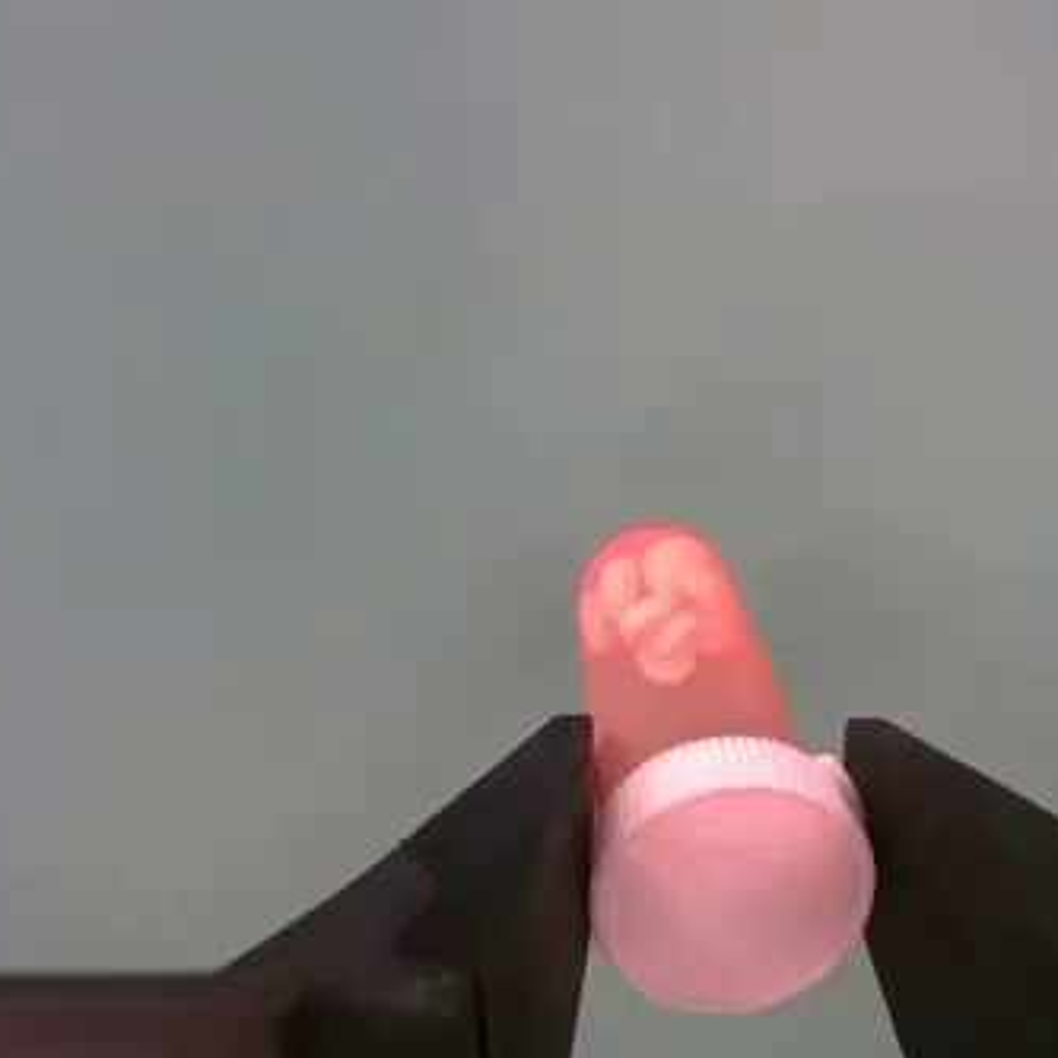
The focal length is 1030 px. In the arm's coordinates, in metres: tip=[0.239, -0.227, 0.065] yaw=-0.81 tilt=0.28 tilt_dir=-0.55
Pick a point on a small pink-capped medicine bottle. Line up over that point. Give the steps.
Small pink-capped medicine bottle: at (735, 856)
Where the gripper would land: (723, 760)
Error right in the picture ≈ -0.006 m
Error up in the picture ≈ 0.002 m
Picture right, in the arm's axes = (cos(yaw), sin(yaw)) = (cos(-0.81), sin(-0.81)) = (0.689, -0.724)
Picture up, in the arm's axes = (-sin(yaw), cos(yaw)) = (0.724, 0.689)
Move = error right × picture right + error up × picture up = -0.006 × (0.689, -0.724) + 0.002 × (0.724, 0.689) = (-0.003, 0.006) m
Target = tip + move = (0.239, -0.227) + (-0.003, 0.006) = (0.236, -0.221) m
Length of the move = √((-0.003)² + 0.006²) = 0.007 m
Lined up to begin with (within 0.02 m)? 0.007 < 0.02, so yes
